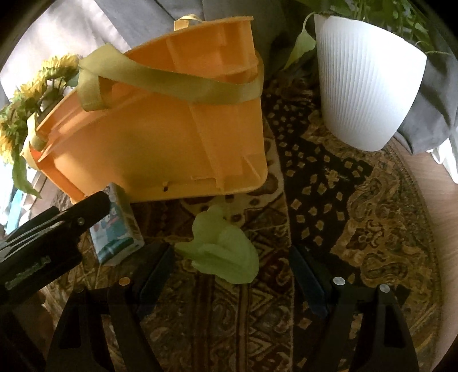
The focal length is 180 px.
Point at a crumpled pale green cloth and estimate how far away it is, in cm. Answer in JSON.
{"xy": [220, 249], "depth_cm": 9.5}
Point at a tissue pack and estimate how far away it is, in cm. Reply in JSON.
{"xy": [117, 229], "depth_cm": 13.5}
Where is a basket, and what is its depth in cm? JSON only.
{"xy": [160, 126], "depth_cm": 10.9}
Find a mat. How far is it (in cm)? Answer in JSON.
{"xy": [358, 223], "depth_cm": 13.0}
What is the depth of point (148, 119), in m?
0.102
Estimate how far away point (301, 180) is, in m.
0.165
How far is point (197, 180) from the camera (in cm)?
16.5
